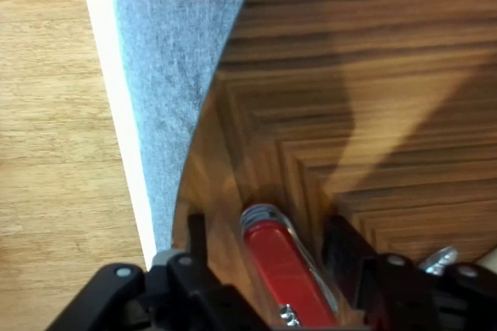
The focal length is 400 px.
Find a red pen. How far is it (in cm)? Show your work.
Pixel: (286, 267)
Opposite edges: (264, 282), (309, 257)
Size in pixels = √((309 - 264)² + (282 - 257)²) = 51 px
Physical size ≈ 2.2 cm
Depth = focal length · physical size / size in pixels = 400 · 2.2 / 51 = 17.3 cm
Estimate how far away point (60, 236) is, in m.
1.38
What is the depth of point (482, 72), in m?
0.13
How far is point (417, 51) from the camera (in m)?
0.13
